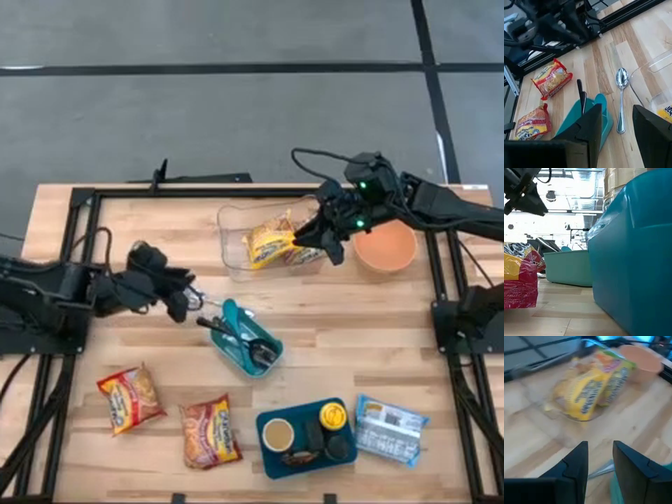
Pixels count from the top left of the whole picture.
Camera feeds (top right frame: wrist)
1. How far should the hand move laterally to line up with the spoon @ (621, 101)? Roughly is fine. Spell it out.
four centimetres to the right
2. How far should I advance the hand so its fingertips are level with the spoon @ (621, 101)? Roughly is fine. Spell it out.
twenty-six centimetres
